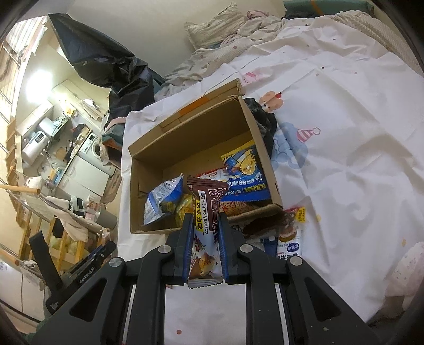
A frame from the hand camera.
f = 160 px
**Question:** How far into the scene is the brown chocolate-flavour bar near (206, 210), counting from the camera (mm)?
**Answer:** Depth: 115 mm.

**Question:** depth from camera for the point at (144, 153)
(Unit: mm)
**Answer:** 356 mm from the camera.

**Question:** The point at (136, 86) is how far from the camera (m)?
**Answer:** It's about 0.750 m away.

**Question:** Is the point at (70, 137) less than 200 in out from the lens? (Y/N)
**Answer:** Y.

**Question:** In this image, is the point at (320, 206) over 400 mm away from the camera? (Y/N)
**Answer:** N.

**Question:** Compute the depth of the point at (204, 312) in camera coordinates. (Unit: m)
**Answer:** 0.207 m.

